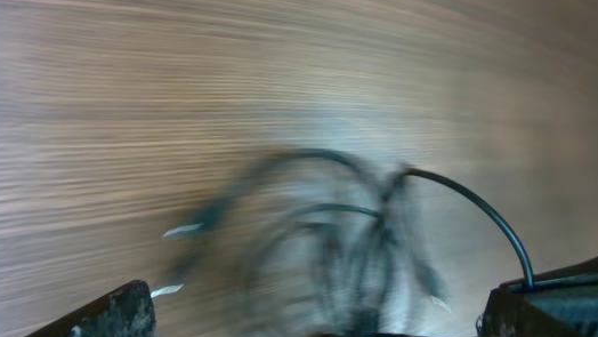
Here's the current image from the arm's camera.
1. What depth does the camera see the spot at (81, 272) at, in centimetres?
Its depth is about 19 cm.
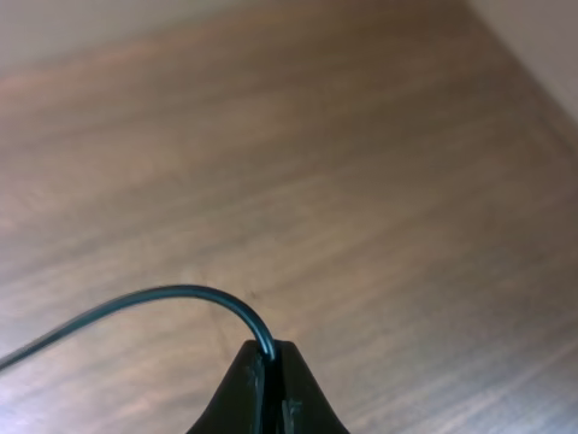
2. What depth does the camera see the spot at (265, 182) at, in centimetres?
Its depth is about 40 cm.
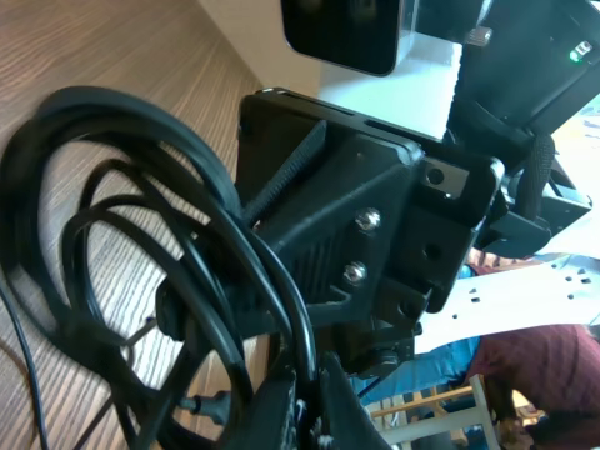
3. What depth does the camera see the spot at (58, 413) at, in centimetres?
Its depth is about 26 cm.
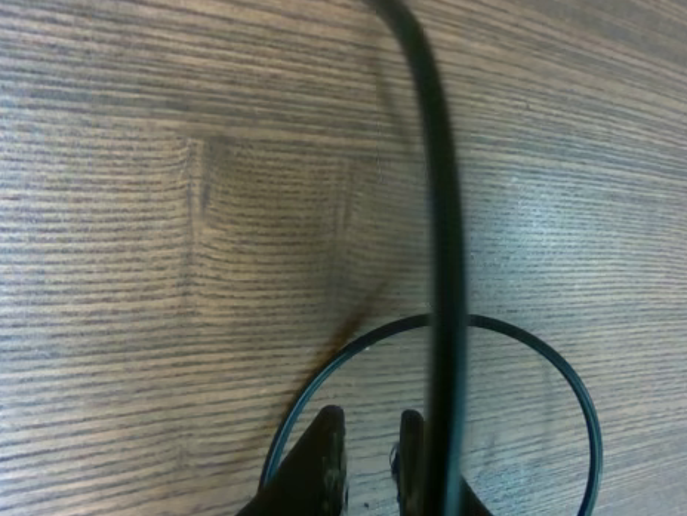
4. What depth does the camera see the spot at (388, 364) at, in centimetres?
Its depth is about 14 cm.
